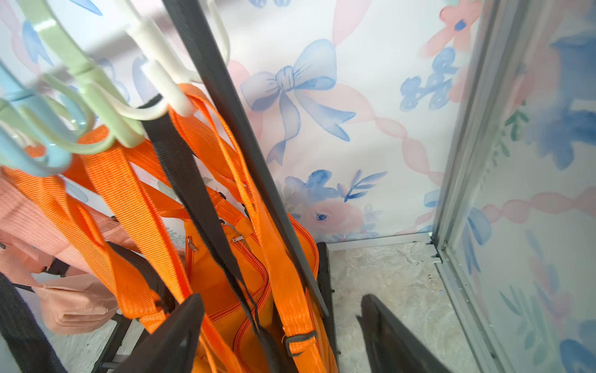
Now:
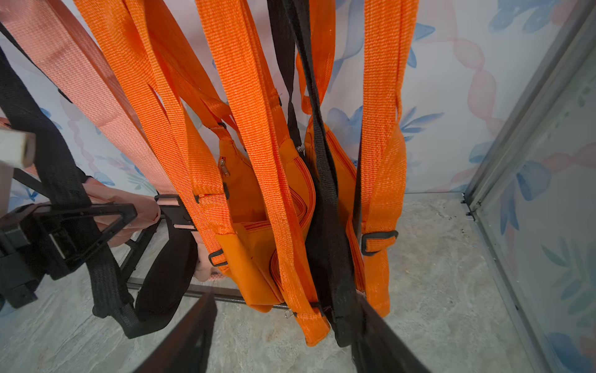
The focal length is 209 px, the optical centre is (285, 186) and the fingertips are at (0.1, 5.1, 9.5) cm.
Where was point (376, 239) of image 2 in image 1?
[297, 342]
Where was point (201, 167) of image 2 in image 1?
[130, 298]
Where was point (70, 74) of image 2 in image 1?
[25, 222]
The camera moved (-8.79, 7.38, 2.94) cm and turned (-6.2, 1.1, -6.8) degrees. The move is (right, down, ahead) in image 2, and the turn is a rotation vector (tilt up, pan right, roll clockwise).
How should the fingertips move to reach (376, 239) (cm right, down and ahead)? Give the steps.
Same point in image 1: (297, 342)
Lens distortion: small
With the camera's turn undone = (297, 342) rotated by (6.2, -1.1, 6.8) degrees = (276, 309)
Shift in x = 276 − 376 = -100 px
Pixels from centre = 276 − 285 = -9 px
Depth = (focal length × move right − pixels from centre × move ahead) / shift = (209 × (-8.79) − (-9) × 2.94) / (-100) = (-1837.11 − (-26.46)) / (-100) = -1810.65 / (-100) = 18.1 cm
Right of the camera ≈ 7.9 cm
Down from the camera ≈ 4.3 cm
Offset = (right, down, depth) − fingertips = (7.9, 4.3, 18.1) − (0.1, 5.1, 9.5) = (7.8, -0.8, 8.6) cm
If I closed now, would that point be between the fingertips? no
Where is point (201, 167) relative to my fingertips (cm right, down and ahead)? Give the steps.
Same point in image 1: (130, 298)
Lens distortion: small, but non-square pixels can throw off triangulation
Depth ≈ 17.4 cm
Right of the camera = (x − centre x) × depth / focal length = (201 − 285) × 17.4 / 209 = -7.0 cm
Down from the camera = (y − centre y) × depth / focal length = (167 − 186) × 17.4 / 209 = -1.6 cm
Offset = (right, down, depth) − fingertips = (-7.0, -1.6, 17.4) − (0.1, 5.1, 9.5) = (-7.1, -6.7, 7.9) cm
If I closed now, would that point be between the fingertips? no
